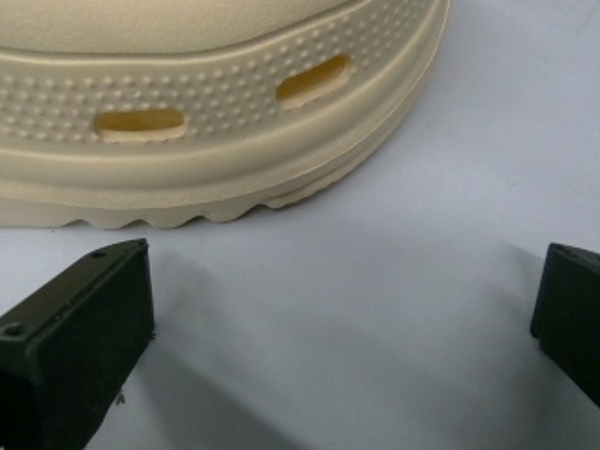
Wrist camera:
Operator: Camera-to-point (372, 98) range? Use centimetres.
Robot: roughly 10.1 cm
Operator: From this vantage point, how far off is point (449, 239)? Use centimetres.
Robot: roughly 11.3 cm
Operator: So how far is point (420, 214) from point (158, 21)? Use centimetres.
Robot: roughly 8.1 cm
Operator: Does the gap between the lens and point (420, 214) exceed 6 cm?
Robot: yes
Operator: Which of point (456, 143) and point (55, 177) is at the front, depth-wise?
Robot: point (55, 177)
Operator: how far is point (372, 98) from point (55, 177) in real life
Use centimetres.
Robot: roughly 7.7 cm
